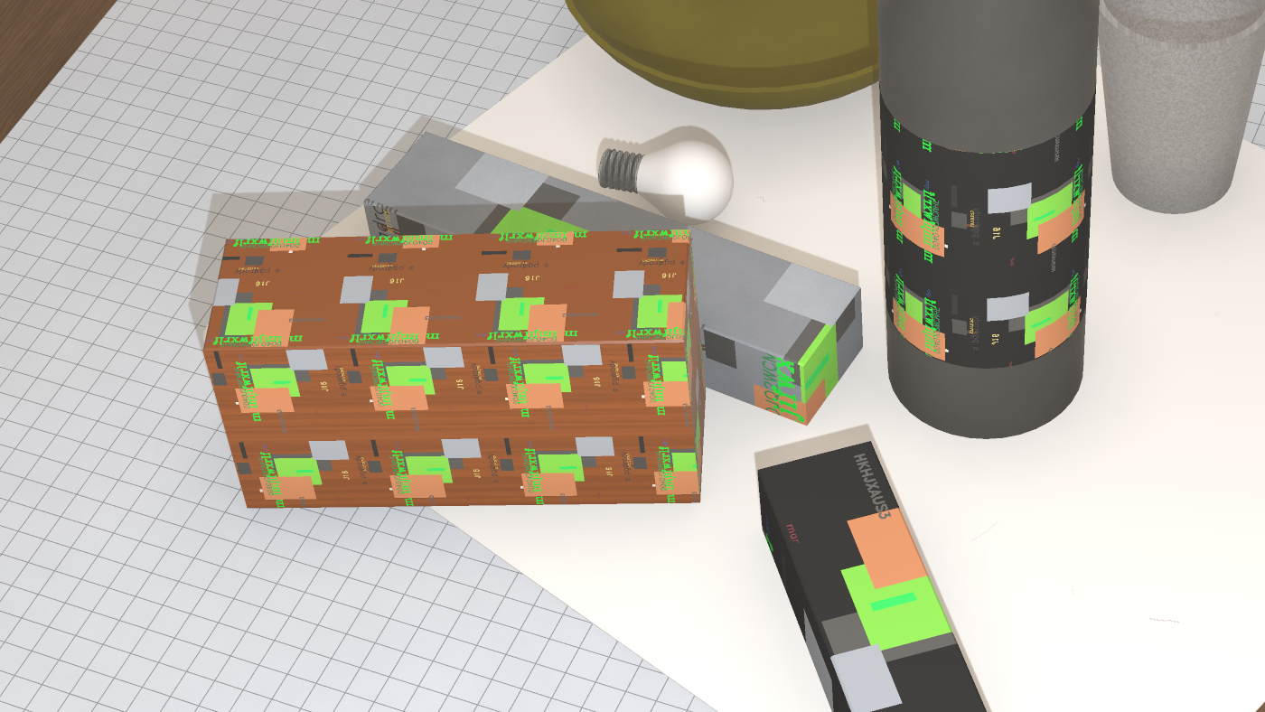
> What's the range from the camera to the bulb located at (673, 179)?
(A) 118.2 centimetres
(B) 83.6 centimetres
(A)
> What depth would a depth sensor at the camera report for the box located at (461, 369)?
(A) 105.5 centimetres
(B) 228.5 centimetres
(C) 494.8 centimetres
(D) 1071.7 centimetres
(A)
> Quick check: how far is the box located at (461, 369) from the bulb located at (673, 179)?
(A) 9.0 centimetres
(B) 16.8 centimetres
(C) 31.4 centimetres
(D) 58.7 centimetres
(B)
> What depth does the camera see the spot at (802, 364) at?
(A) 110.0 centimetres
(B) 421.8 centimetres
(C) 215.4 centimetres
(A)
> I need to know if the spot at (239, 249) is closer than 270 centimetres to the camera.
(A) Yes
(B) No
(A)
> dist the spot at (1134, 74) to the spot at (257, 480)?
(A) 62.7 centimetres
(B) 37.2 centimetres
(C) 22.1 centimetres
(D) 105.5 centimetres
(B)
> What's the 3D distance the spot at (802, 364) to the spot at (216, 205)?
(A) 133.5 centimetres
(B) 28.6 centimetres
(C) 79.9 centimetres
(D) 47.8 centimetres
(B)
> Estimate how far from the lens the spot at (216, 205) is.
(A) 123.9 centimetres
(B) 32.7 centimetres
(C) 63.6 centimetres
(A)
